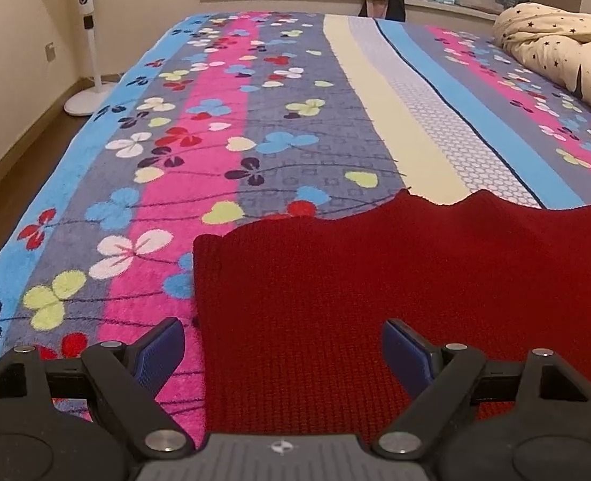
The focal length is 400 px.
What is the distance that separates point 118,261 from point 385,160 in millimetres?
365

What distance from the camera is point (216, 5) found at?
5.862 ft

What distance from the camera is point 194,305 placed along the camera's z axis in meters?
0.322

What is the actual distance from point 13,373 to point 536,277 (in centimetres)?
38.7

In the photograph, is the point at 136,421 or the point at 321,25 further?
the point at 321,25

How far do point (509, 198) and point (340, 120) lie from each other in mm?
295

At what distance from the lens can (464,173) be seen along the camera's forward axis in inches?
20.49

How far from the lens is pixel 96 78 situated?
5.825ft

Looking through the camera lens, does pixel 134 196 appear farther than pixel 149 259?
Yes

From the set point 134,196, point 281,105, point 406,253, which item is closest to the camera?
point 406,253

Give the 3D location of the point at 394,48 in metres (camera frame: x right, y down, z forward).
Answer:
(0.300, -0.570, 1.066)

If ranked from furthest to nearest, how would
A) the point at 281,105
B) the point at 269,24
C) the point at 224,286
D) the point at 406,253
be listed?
the point at 269,24 > the point at 281,105 > the point at 406,253 > the point at 224,286

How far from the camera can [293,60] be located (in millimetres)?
883

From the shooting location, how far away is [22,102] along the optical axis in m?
1.390

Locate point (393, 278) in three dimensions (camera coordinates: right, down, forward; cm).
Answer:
(8.1, 3.2, 32.3)

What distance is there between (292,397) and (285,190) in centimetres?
27.3

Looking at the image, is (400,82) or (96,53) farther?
(96,53)

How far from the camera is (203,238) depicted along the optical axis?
13.06 inches

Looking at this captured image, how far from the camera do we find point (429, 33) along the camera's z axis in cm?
133.0

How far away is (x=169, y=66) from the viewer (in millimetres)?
824

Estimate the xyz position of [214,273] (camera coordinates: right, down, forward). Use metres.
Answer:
(-0.064, 0.026, 0.309)

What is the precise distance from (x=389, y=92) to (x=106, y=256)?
0.629 meters

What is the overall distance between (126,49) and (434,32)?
154.9cm
